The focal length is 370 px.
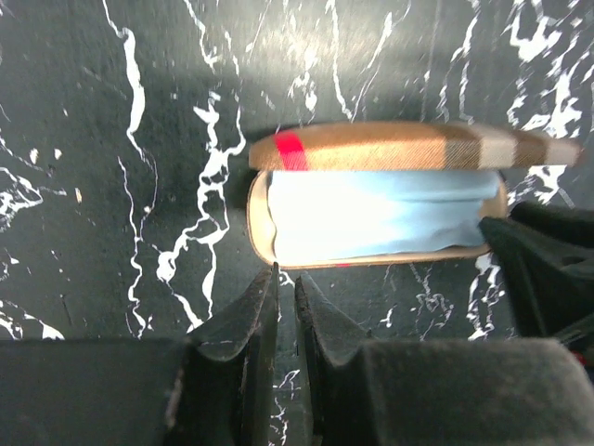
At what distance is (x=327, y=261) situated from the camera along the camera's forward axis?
21.6 centimetres

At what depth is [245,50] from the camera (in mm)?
188

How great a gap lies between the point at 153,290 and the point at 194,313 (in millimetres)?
31

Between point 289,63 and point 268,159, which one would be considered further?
point 289,63

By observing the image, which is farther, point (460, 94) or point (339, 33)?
point (460, 94)

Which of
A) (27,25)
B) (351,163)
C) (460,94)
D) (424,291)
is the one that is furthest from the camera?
(424,291)

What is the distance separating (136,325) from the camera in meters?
0.238

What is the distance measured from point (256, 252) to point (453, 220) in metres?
0.121

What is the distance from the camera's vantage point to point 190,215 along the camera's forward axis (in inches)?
8.51

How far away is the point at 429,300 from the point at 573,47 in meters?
0.182

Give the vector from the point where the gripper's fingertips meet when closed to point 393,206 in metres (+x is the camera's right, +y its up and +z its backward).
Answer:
(0.061, 0.030, -0.059)

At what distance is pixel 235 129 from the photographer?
0.202 metres

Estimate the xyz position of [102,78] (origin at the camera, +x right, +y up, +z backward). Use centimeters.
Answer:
(-9.5, 7.4, -18.3)

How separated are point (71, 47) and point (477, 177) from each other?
227 millimetres

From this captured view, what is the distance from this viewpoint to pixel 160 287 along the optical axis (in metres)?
0.230

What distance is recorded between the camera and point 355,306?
0.260 m

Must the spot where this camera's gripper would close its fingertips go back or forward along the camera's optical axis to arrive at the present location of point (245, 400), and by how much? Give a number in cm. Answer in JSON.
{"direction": "back", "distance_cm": 9.2}

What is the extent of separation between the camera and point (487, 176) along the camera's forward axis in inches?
8.48

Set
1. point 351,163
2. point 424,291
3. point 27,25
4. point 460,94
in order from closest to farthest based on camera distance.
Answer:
point 351,163
point 27,25
point 460,94
point 424,291

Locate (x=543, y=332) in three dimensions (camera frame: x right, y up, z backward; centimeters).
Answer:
(12.7, -5.3, -18.0)

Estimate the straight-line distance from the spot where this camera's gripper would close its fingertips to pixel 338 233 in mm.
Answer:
67

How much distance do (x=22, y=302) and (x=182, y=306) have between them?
0.095 metres

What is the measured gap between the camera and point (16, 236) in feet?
0.671

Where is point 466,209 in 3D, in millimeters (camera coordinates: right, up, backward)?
(107, 10, -222)

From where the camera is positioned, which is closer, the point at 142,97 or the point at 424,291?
the point at 142,97

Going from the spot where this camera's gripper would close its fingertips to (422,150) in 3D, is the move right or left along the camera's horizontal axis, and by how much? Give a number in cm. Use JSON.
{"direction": "right", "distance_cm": 5.4}
